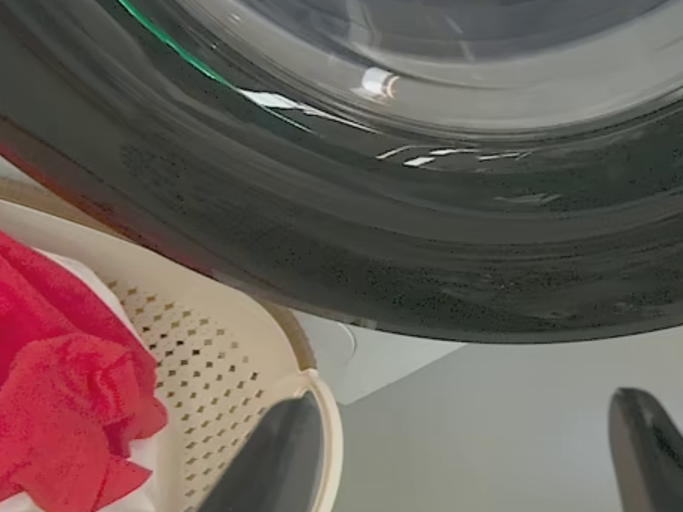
(1) Guess how far the spot at 110,459 is from the lens. Report lengths in inches. Tell me briefly.
Solution: Looks like 14.0 inches.
(2) How far is the spot at 584,432 from where the picture was taken? Report lengths in inches. Tell me briefly.
Solution: It's 33.4 inches away.
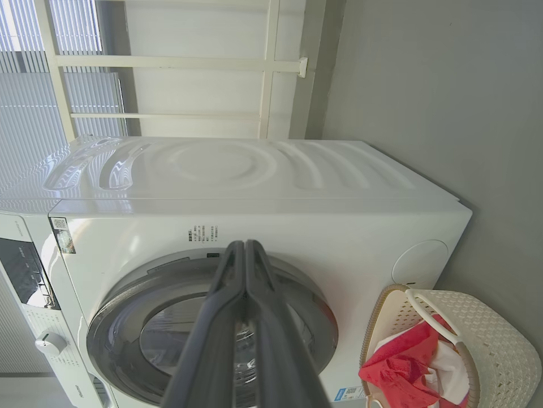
(3) Guess how far the spot at 131,96 is from the lens. Report lengths in inches. Tell me briefly.
Solution: Looks like 36.6 inches.
(4) How far is the spot at 473,119 from where the picture was taken? Report lengths in inches. Tell me briefly.
Solution: It's 18.9 inches away.
